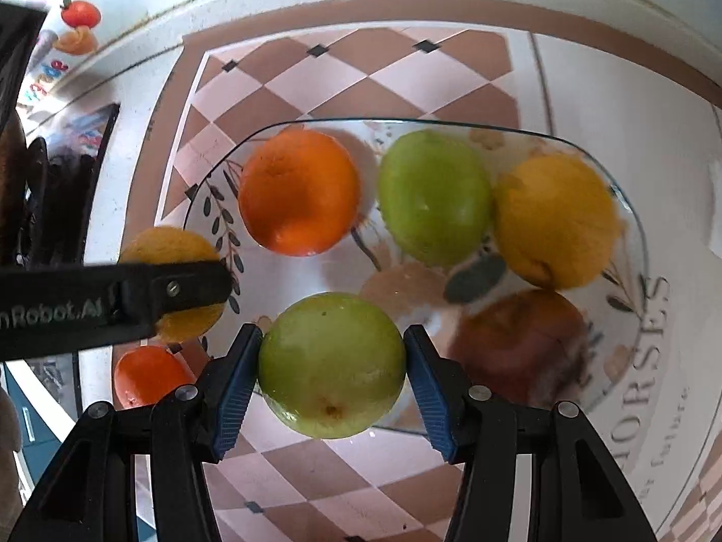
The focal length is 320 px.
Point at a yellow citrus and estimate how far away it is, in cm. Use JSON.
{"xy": [159, 245], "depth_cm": 12.7}
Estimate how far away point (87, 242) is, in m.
0.27
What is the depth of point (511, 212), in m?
0.11
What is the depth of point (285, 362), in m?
0.09
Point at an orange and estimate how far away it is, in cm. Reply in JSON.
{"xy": [298, 201], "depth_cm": 13.7}
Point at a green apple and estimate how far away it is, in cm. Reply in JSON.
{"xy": [332, 355], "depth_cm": 8.9}
